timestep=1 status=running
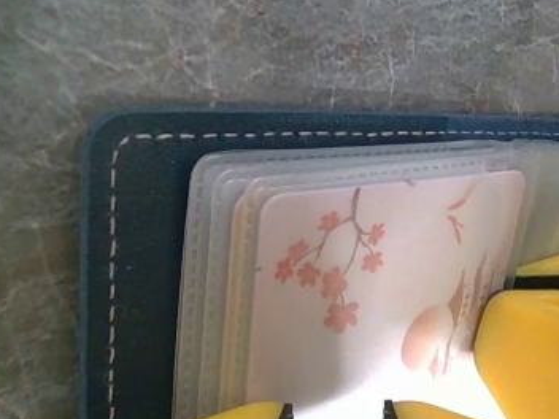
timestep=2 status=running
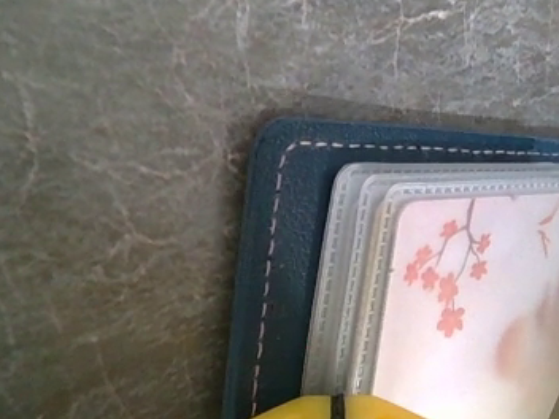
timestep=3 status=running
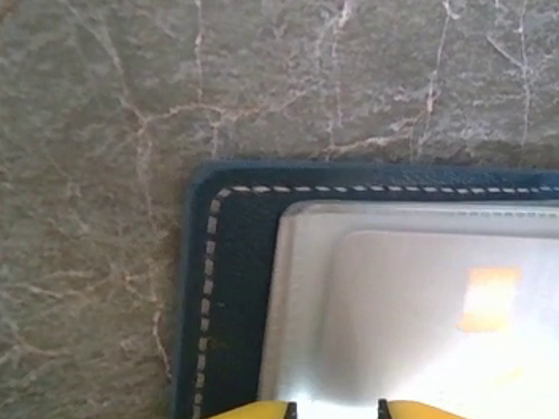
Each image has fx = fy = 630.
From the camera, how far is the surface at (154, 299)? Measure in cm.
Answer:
8.8 cm
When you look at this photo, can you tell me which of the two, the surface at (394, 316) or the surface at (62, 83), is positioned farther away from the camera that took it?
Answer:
the surface at (394, 316)
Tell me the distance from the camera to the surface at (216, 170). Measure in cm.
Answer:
8.3 cm
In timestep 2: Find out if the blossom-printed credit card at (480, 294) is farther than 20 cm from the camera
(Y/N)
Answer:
N
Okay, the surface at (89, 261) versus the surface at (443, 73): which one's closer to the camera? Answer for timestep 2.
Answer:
the surface at (89, 261)
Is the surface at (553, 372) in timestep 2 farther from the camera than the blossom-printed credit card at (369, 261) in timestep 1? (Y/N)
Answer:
Y
